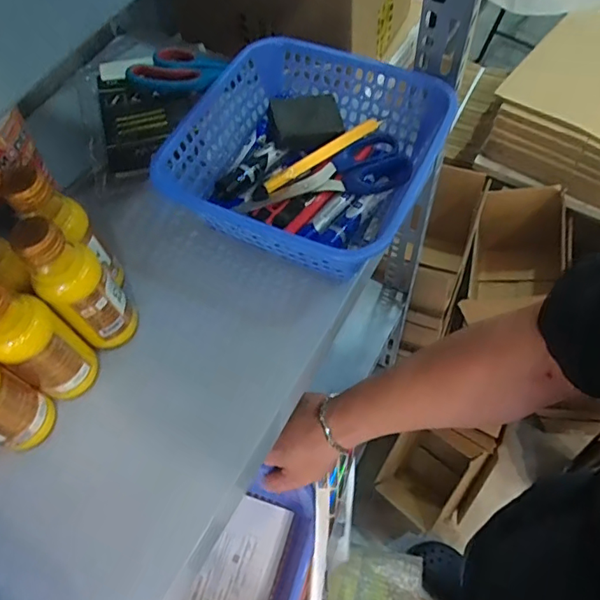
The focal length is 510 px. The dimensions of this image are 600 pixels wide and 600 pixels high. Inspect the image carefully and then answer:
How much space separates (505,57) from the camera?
83.33 inches

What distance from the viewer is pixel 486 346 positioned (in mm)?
417

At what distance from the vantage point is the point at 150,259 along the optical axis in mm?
429

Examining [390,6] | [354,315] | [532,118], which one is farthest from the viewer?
[532,118]

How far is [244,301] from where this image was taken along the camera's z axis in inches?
16.09

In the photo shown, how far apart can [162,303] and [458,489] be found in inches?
39.84

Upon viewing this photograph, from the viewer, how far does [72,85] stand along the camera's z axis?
0.534 m

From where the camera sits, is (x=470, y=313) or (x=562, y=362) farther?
(x=470, y=313)

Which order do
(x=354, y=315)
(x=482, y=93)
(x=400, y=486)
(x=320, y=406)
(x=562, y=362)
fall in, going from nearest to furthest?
1. (x=562, y=362)
2. (x=320, y=406)
3. (x=354, y=315)
4. (x=482, y=93)
5. (x=400, y=486)

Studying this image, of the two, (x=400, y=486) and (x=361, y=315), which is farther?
(x=400, y=486)

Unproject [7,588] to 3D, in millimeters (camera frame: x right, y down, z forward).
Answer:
(-184, 181, 318)

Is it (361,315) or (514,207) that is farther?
(514,207)

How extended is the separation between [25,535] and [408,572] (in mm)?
804

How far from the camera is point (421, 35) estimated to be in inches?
16.53

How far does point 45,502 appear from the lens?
1.131ft

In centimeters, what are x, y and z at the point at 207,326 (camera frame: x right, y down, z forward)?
(-7.3, 2.1, 40.0)

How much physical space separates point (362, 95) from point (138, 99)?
0.227 metres

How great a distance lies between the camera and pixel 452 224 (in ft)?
3.095

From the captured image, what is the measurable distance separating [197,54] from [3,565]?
19.21 inches

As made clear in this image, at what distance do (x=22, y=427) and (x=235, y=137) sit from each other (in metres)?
0.290

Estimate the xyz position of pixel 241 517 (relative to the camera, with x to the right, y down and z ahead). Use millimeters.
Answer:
(-68, 252, 587)

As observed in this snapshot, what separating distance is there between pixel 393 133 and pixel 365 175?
0.056 metres

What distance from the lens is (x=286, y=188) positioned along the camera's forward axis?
16.73 inches
